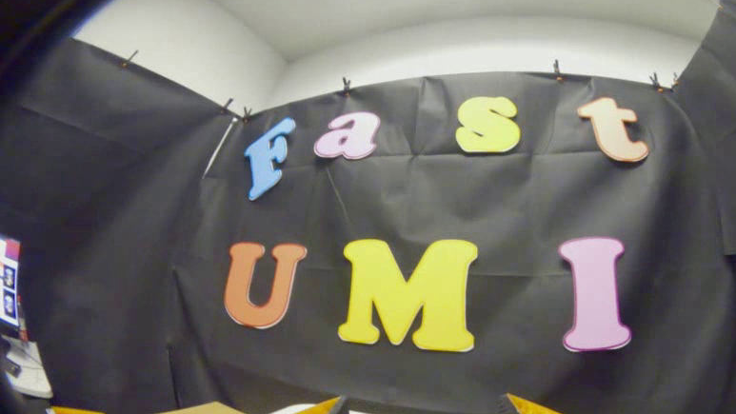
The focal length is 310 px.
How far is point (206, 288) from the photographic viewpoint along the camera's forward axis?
97.5 cm

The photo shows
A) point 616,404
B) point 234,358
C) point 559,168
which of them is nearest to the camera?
point 616,404

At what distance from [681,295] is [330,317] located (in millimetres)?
919

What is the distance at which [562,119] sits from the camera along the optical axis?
734 millimetres

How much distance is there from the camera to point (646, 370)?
0.354 meters

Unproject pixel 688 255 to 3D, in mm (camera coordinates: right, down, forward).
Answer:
(745, 76, 403)

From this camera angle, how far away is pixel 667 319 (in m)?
0.379

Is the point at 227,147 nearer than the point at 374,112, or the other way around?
the point at 374,112

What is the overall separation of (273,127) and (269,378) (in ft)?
3.533

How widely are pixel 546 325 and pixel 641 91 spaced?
907 millimetres

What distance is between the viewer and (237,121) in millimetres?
1382

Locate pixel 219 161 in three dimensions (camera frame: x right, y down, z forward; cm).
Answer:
(-68.4, -26.6, 126.3)

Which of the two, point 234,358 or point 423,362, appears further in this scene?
point 234,358

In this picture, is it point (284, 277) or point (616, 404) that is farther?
point (284, 277)

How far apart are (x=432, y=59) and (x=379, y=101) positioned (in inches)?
24.69

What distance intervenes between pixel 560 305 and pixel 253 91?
83.95 inches

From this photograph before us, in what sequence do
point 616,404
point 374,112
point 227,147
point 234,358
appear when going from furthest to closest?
point 227,147, point 374,112, point 234,358, point 616,404

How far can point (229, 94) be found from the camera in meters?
1.694

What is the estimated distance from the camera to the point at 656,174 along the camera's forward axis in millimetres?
513

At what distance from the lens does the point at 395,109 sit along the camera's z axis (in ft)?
3.381

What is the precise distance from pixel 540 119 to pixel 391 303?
737 millimetres

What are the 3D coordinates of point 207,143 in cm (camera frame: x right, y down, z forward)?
(-78.2, -38.2, 128.9)

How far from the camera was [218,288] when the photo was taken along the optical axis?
38.11 inches
